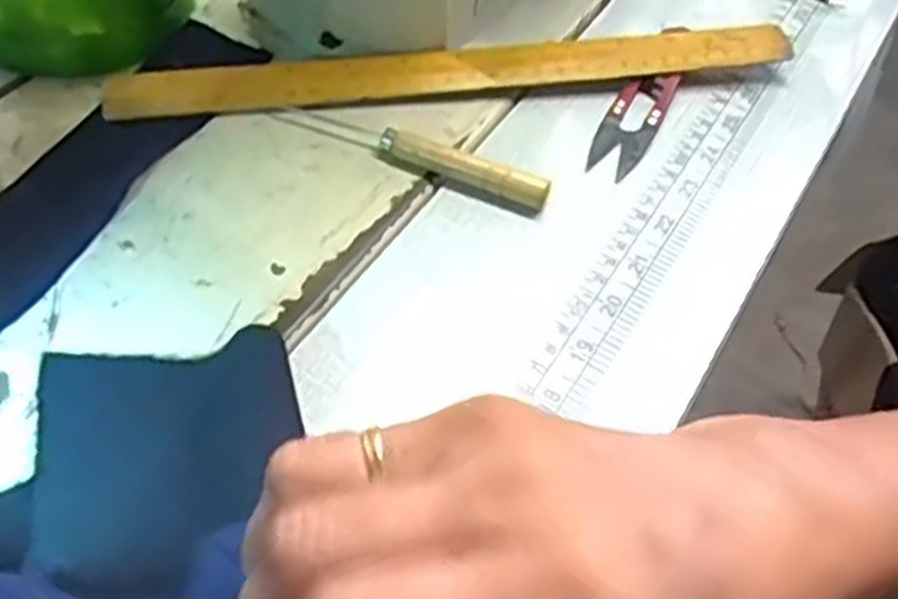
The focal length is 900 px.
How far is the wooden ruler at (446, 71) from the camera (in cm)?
40.1
